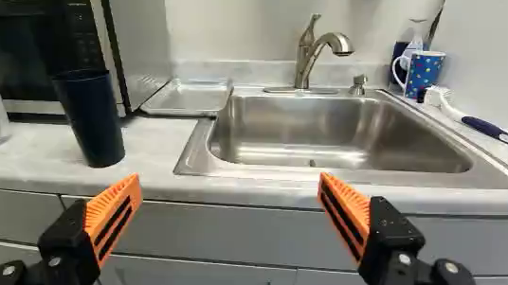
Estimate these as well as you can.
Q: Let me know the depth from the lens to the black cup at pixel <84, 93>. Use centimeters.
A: 35.6 centimeters
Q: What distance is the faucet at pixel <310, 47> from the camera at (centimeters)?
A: 73.2 centimeters
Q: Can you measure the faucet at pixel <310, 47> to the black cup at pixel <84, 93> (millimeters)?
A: 653 millimeters
